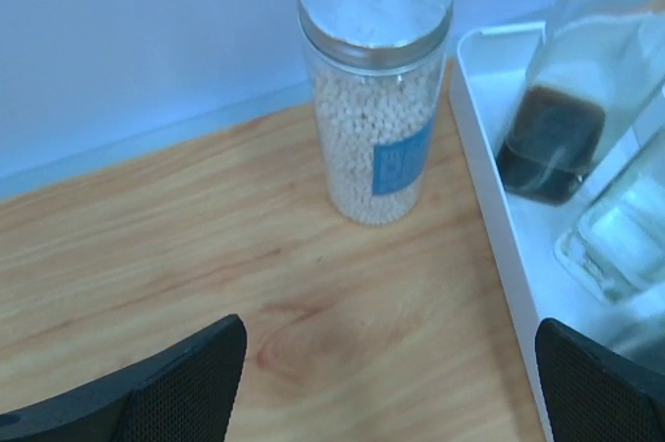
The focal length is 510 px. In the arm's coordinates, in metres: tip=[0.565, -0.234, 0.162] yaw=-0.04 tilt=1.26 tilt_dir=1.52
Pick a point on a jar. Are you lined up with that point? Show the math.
Jar: at (374, 11)
Going straight down, the gripper lands at: (384, 403)
Error right in the image ≈ -0.007 m
Error up in the image ≈ 0.115 m
Image right, in the arm's axes = (cos(yaw), sin(yaw)) = (cos(-0.04), sin(-0.04)) = (0.999, -0.040)
Image up, in the arm's axes = (-sin(yaw), cos(yaw)) = (0.040, 0.999)
Move = error right · image right + error up · image up = -0.007 · (0.999, -0.040) + 0.115 · (0.040, 0.999) = (-0.002, 0.115) m
Target = tip + move = (0.565, -0.234) + (-0.002, 0.115) = (0.563, -0.119) m
Distance to move = √((-0.002)² + 0.115²) = 0.115 m
Lined up (within 0.02 m)? 0.115 ≥ 0.02, so no
